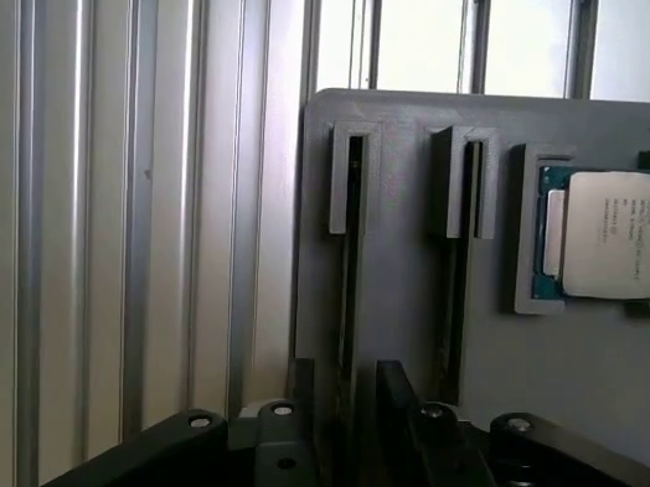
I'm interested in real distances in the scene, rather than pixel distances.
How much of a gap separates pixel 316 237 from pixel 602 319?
0.107 metres

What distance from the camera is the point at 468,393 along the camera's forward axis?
0.179m

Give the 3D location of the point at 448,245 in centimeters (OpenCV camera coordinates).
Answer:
(4.3, 0.1, 17.1)

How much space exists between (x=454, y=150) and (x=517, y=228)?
1.51 inches

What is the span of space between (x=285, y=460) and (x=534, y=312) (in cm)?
11.1

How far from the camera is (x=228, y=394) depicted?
0.183 metres

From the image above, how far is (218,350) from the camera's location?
0.595 feet

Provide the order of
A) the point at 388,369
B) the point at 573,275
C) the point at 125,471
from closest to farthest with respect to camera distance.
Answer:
the point at 125,471 → the point at 388,369 → the point at 573,275

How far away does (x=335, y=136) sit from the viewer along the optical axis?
0.491ft

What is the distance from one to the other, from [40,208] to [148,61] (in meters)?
0.068

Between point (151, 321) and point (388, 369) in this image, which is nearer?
point (388, 369)

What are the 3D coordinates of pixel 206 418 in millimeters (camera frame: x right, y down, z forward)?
(-25, 37, 104)

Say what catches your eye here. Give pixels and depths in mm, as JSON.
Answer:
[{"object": "processor chip", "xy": [612, 236], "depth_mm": 163}, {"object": "grey holder", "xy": [408, 290], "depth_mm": 175}, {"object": "ram", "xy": [345, 290], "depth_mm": 168}]

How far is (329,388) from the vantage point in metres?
0.178

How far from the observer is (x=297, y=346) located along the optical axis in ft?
0.588

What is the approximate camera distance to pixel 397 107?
170mm

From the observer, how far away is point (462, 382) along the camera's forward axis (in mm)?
166

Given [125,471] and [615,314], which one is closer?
[125,471]
